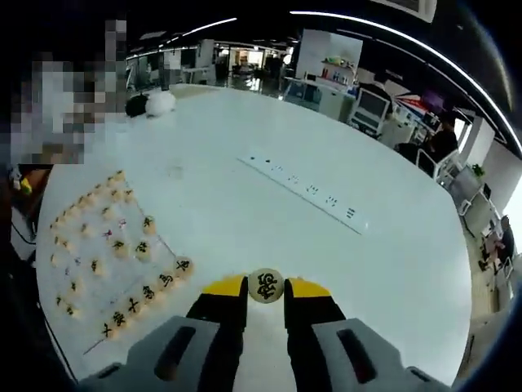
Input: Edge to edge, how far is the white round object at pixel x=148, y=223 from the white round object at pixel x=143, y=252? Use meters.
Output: roughly 0.020m
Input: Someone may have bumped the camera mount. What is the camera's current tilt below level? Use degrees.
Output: roughly 44°
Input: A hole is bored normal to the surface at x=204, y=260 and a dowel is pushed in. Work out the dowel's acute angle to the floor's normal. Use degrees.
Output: roughly 0°
